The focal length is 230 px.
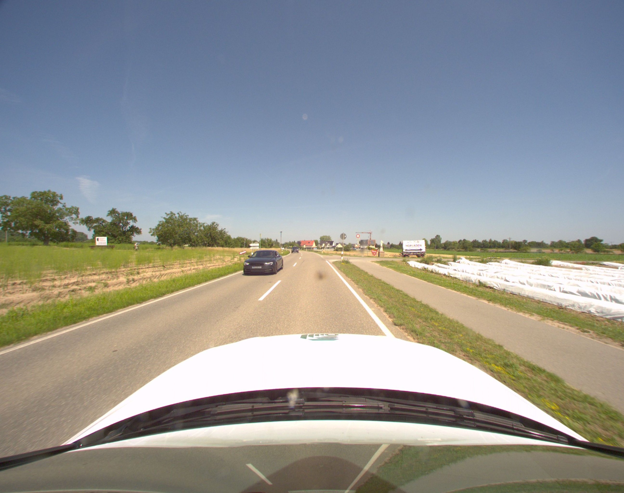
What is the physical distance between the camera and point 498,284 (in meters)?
11.8

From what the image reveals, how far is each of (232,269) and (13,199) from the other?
7869 centimetres

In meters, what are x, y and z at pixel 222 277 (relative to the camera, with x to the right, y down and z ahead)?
(-4.92, 1.66, 12.19)

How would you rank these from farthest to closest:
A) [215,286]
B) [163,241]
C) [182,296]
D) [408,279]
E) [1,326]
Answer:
1. [163,241]
2. [408,279]
3. [215,286]
4. [182,296]
5. [1,326]

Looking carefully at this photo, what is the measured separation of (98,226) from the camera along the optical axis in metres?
71.9

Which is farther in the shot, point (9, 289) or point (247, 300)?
point (9, 289)

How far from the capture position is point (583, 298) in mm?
8099

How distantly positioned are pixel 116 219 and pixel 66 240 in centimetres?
1440

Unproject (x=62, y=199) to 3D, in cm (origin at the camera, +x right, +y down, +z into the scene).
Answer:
(-6621, -1173, 6095)

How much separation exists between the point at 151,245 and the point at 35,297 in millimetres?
61172

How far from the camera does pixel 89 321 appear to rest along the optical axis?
5.11 metres

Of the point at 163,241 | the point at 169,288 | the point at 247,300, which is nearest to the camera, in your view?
the point at 247,300

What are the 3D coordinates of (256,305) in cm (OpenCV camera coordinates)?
(-158, 159, 620)

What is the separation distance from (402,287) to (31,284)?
48.7ft

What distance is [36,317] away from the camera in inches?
193

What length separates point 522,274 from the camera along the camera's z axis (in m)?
15.5

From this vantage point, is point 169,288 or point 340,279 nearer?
point 169,288

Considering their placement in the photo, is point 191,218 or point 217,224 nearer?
point 191,218

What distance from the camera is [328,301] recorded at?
636cm

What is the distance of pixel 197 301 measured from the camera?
672 cm

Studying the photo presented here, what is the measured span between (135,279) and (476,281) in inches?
699

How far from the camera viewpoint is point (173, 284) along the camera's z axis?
899 cm

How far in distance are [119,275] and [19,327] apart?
10.4 meters
